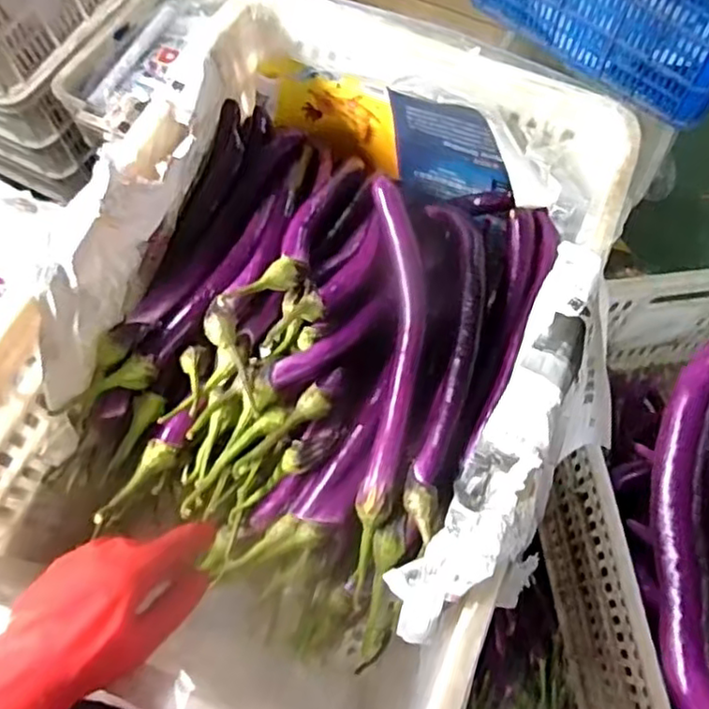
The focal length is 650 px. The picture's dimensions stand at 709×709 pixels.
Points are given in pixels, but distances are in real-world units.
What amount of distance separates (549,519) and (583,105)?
61.7cm

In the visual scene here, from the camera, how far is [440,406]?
1.828 feet

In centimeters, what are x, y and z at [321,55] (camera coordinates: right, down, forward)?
(-3.2, -31.1, 69.2)

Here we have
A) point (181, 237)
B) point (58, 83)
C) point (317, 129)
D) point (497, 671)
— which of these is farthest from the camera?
point (58, 83)

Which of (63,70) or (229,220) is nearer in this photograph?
(229,220)

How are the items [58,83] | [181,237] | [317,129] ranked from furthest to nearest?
1. [58,83]
2. [317,129]
3. [181,237]

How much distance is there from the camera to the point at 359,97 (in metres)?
0.736

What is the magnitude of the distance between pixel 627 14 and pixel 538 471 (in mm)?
1182

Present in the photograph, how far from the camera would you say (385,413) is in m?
0.561

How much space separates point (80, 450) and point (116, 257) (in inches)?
7.18

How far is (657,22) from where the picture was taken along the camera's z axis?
1.245 metres

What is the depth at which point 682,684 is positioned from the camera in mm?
372

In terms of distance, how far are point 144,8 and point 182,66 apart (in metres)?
0.874

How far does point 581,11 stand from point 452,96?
92.0 centimetres

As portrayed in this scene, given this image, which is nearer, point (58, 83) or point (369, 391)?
point (369, 391)

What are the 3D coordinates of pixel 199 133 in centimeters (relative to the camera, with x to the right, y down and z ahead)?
(-14.7, -21.2, 64.5)

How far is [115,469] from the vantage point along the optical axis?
60.0 cm

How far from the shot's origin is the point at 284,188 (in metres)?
0.664

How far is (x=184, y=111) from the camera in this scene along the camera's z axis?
60.9cm

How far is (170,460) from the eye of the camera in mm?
606

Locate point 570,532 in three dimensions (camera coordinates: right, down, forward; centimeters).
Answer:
(31.0, 25.4, 90.8)

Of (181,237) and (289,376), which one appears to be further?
(181,237)

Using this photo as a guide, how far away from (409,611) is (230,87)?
1.785 ft
